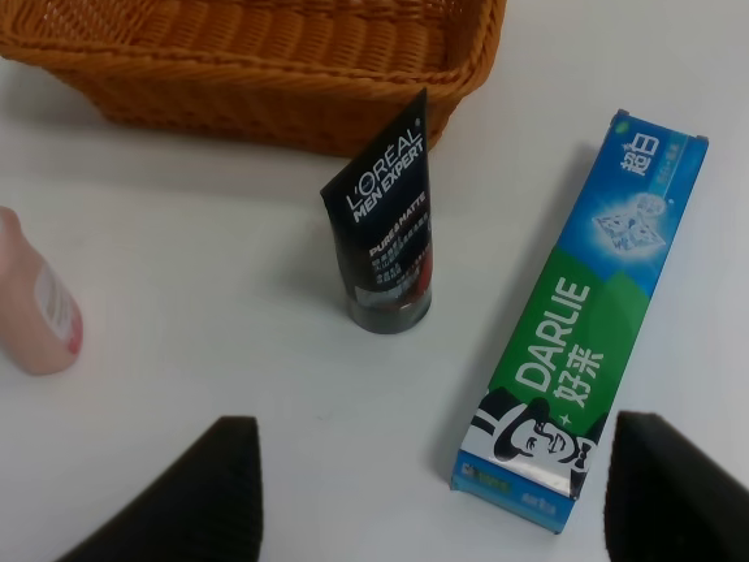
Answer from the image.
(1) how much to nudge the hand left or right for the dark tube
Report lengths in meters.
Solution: left by 0.014 m
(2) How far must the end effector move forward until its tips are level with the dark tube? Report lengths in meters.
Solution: 0.239 m
